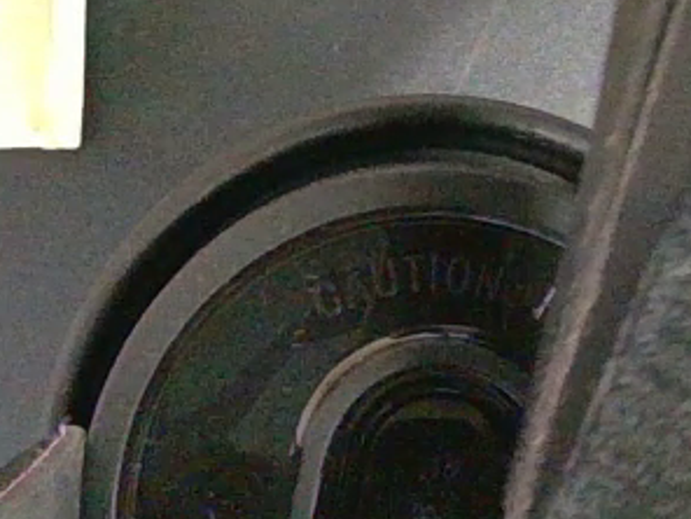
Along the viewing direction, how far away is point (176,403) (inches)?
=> 4.0
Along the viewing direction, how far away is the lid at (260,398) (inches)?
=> 3.9
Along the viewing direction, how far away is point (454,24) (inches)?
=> 8.4
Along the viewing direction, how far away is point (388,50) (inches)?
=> 8.5
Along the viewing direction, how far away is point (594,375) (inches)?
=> 2.4
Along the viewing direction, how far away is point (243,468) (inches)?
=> 3.9
